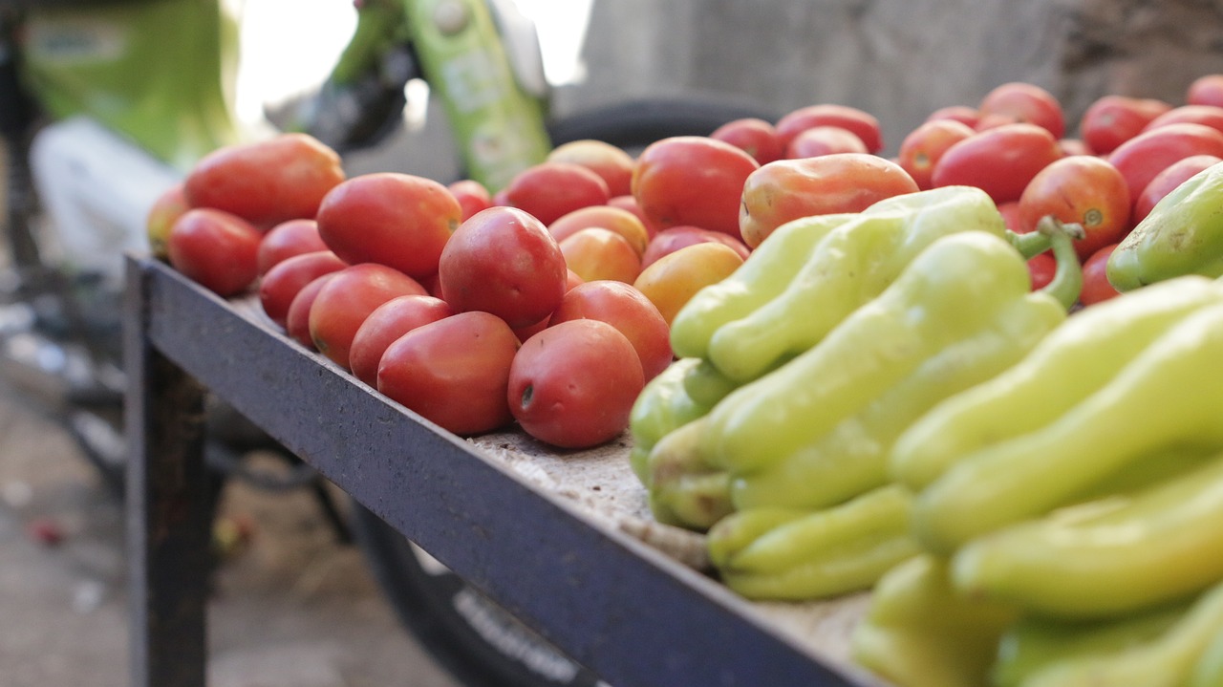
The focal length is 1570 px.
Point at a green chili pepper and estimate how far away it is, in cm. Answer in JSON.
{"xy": [813, 547], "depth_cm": 48.0}
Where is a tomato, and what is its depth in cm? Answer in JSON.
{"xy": [816, 189], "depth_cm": 64.1}
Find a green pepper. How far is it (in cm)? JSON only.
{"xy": [878, 353], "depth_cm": 48.3}
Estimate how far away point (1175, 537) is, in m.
0.412
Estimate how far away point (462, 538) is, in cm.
55.1
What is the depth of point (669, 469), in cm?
51.6
